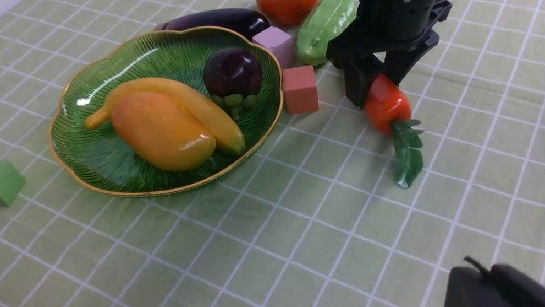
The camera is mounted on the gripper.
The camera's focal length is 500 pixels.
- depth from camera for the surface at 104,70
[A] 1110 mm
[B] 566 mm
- B
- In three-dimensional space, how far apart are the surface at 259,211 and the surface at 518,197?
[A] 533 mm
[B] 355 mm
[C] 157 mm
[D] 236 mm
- D
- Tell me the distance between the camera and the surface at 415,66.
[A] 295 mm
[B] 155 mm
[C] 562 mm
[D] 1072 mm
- C
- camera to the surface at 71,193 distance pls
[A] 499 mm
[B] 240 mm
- A
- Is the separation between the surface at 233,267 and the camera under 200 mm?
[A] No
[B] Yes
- A
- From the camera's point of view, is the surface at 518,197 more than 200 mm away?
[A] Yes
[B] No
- A
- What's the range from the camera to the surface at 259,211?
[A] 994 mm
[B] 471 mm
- B
